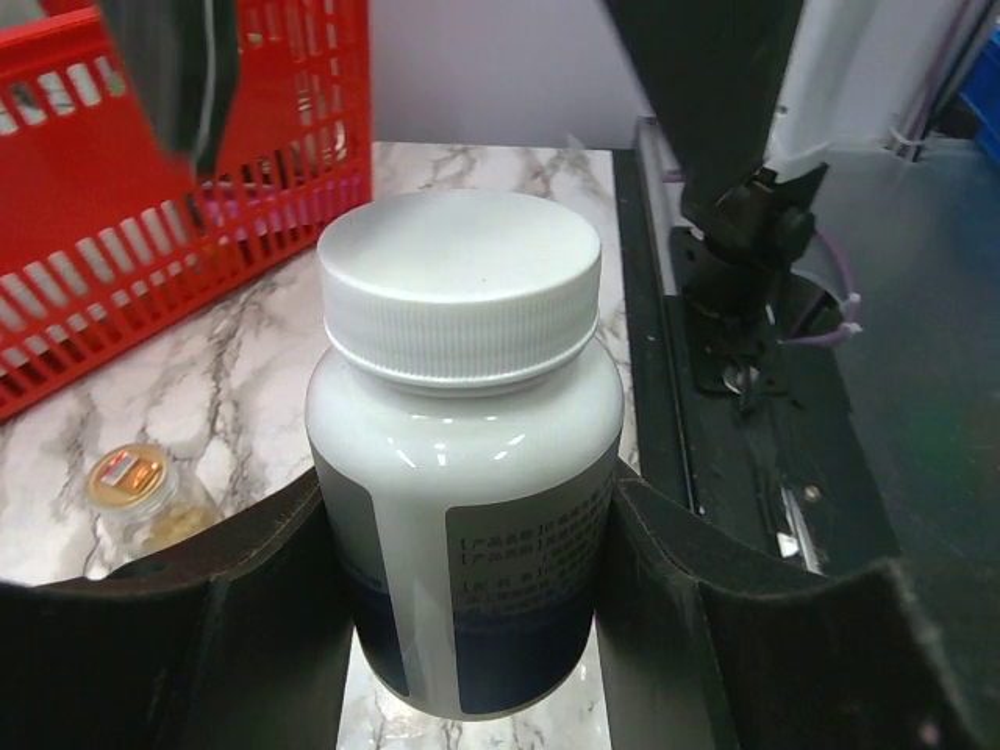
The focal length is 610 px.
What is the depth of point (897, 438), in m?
0.435
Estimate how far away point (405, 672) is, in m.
0.107
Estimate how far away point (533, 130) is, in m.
0.728
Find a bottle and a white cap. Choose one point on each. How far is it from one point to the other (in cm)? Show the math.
Bottle: at (463, 402), depth ≈ 7.9 cm
White cap: at (457, 288), depth ≈ 7.1 cm
Difference across the image ≈ 1.3 cm
Depth difference = 7.9 − 7.1 = 0.8 cm
Total distance = √(difference across the image² + depth difference²) = √(1.3² + 0.8²) = 1.5 cm
